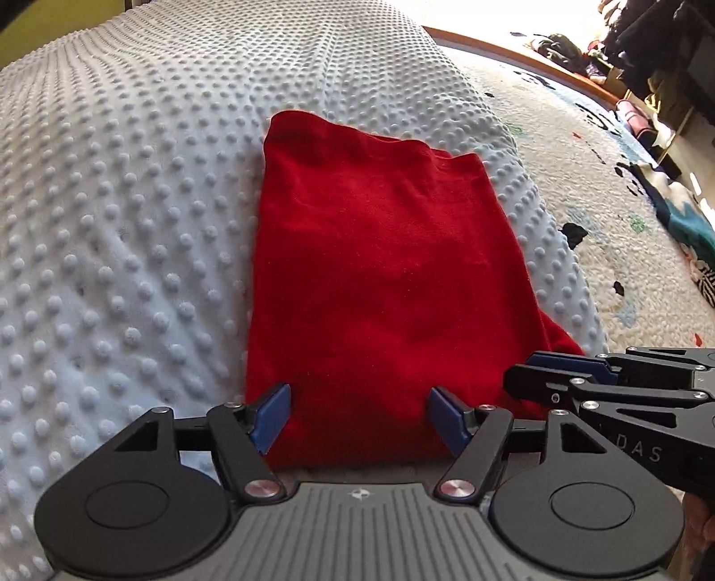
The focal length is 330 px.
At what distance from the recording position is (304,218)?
213 mm

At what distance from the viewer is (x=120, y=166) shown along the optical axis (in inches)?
8.05

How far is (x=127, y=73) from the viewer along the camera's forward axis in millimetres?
255

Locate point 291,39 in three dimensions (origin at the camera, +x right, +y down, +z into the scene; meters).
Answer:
(-0.121, -0.463, 0.417)

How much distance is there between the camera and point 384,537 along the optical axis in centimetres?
4.7

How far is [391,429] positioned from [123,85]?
43.8 cm

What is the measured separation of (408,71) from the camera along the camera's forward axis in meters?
0.445

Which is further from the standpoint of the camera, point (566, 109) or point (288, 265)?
point (566, 109)

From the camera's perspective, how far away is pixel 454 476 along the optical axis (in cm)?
6.4

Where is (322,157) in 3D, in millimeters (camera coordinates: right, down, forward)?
(-32, -123, 246)

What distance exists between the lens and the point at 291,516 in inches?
2.01

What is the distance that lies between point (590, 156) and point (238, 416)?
89.9 cm

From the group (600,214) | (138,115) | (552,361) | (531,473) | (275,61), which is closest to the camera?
(531,473)

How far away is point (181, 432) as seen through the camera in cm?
8.3

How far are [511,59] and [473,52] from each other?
22.0cm

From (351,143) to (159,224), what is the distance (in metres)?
0.167

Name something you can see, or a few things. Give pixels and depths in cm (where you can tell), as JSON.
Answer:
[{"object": "red cloth", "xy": [380, 268]}, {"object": "pale blue dotted blanket", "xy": [134, 224], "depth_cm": 19.8}]

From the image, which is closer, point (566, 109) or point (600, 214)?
point (600, 214)
